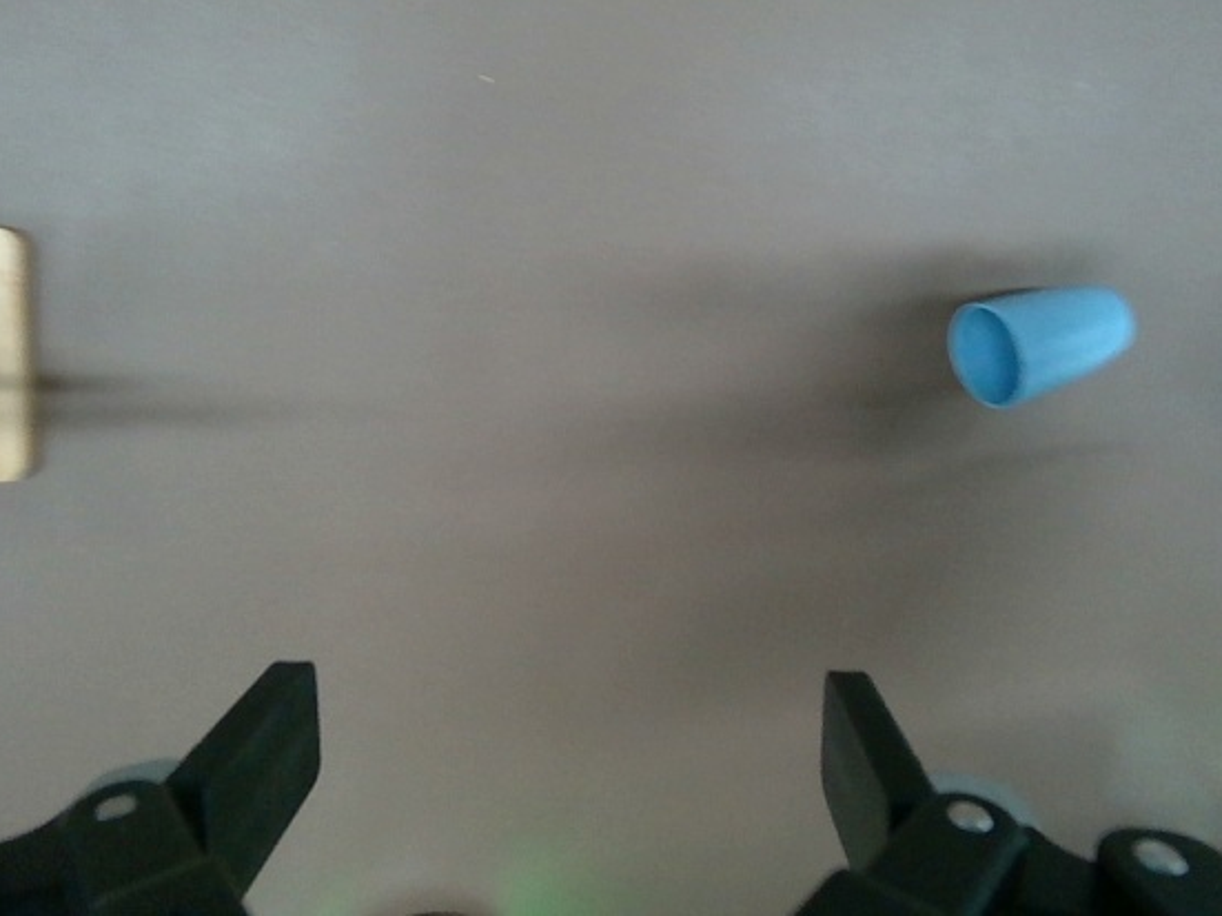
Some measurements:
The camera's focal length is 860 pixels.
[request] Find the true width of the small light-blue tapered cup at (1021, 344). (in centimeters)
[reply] 7.0 cm
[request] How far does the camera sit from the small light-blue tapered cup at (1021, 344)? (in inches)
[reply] 22.2 in
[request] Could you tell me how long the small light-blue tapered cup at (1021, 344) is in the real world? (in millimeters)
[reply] 133 mm
